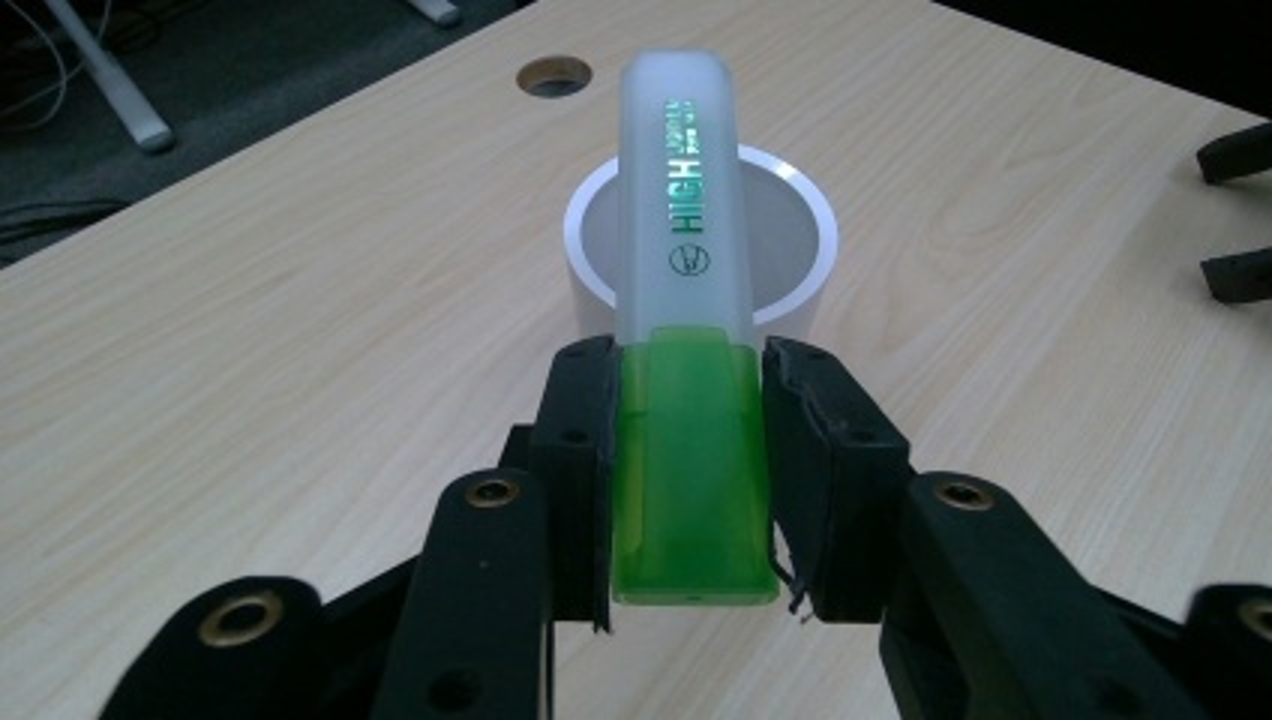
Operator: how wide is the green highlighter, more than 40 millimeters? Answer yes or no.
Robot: no
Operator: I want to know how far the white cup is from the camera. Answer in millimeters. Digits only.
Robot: 222
